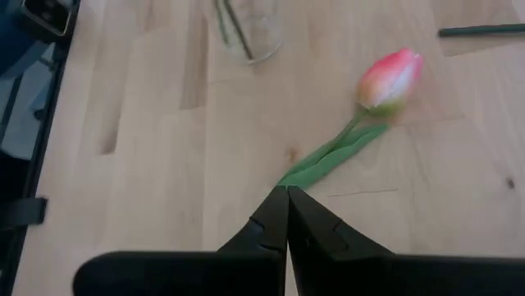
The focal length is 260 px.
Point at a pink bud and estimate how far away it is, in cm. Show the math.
Position in the image: (387, 83)
Edge pixels: (370, 69), (410, 93)
Size in the image = √((410 − 370)² + (93 − 69)²) = 47 px
Actual size ≈ 2.9 cm
Depth = focal length × actual size ÷ size in the image = 260 × 2.9 ÷ 47 = 16.0 cm
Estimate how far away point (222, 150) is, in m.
0.211
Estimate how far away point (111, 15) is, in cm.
30.8
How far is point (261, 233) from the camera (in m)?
0.065
